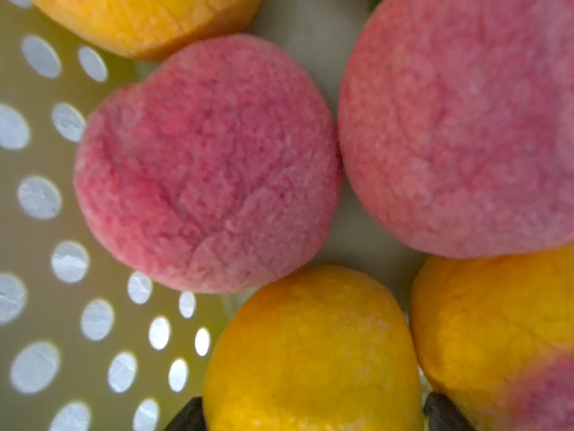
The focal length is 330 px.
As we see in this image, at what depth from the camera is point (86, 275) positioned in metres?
0.080

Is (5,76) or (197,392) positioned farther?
(197,392)

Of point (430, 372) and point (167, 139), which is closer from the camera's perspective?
point (167, 139)

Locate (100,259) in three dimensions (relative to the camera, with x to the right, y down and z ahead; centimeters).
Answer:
(-4.5, 1.0, 8.4)

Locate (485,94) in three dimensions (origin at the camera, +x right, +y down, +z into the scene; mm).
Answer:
(35, -20, 55)

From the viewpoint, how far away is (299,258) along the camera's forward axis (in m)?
0.077

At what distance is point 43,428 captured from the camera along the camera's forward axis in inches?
2.64

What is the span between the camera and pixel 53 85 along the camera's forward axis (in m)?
0.081

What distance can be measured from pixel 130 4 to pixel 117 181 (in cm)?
3.3

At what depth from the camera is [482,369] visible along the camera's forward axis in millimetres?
75

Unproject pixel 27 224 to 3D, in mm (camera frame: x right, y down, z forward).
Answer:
(-52, 2, 71)

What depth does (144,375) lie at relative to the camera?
0.089 m

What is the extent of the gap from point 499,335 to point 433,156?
4.7 centimetres

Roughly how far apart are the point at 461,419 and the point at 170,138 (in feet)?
0.290

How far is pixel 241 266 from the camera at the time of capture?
0.070 m

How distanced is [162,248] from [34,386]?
0.035 metres

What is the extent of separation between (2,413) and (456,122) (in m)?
0.094

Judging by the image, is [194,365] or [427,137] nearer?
[427,137]

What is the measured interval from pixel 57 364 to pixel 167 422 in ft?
0.118

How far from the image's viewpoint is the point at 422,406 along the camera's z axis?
0.084 m

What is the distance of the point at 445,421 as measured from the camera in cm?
7.7
